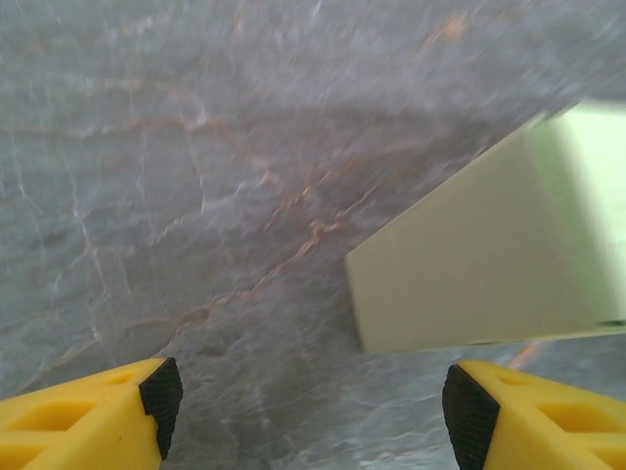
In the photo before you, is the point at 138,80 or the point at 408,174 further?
the point at 408,174

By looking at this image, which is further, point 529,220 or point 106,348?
point 106,348

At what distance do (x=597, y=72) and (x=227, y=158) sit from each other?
0.786 ft

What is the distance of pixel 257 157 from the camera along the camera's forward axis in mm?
164

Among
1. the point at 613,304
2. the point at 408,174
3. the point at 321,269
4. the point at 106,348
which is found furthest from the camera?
the point at 408,174

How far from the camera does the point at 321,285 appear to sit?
6.07 inches

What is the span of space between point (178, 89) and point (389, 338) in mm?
132

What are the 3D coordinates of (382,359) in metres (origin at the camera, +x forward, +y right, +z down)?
(0.152, 0.029, 0.049)

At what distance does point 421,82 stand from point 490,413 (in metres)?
0.173

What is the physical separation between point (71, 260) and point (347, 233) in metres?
0.105

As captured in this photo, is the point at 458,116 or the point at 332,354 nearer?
the point at 332,354

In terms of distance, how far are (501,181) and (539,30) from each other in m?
0.223

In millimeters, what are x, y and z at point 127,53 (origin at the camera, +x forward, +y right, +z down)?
(163, -77, -78)

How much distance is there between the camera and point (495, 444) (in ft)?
0.233

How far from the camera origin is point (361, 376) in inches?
5.81

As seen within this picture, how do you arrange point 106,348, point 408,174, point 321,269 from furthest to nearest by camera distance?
1. point 408,174
2. point 321,269
3. point 106,348

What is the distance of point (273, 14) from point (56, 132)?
114 mm

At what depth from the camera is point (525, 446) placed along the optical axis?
6.2cm

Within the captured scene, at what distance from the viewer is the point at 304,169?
168mm

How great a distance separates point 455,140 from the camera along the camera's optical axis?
194mm

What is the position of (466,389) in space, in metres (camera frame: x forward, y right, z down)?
(0.080, 0.033, 0.032)

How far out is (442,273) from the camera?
98mm

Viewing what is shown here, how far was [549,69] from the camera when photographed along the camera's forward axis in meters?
0.229
